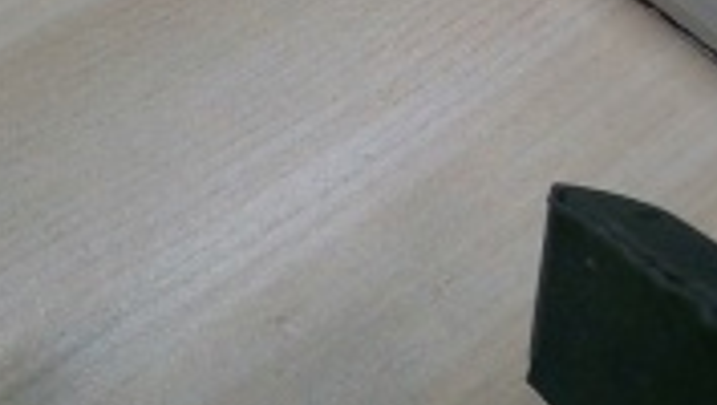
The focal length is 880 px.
Along the optical axis, what's the offset from the point at column 42, row 257 to the point at column 654, row 135? Reply in plain English.
With the point at column 42, row 257 set to zero depth, the point at column 654, row 135 sits at 3.0 cm.
Say how much deeper the point at column 678, row 2 sits than the point at column 415, row 297. Reply in plain English.
Along the optical axis, the point at column 678, row 2 is offset behind the point at column 415, row 297 by 2.7 cm.
What's the depth to the point at column 350, row 184? Reply in plain English.
The depth of the point at column 350, row 184 is 13.7 cm.
From the camera, how far is the point at column 670, row 66? Reply in plain English.
Seen from the camera, the point at column 670, row 66 lies at a depth of 15.9 cm.
I'd like the distance from the camera to the point at column 212, row 151. Reply in plain English.
The point at column 212, row 151 appears at a camera distance of 13.5 cm.
